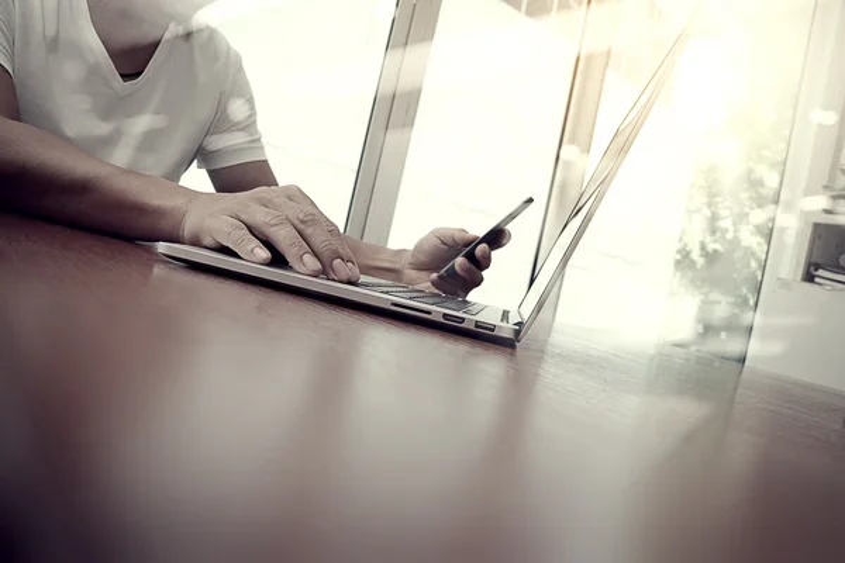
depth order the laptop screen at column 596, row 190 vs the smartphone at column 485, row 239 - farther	the smartphone
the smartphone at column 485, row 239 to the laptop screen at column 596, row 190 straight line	222 millimeters
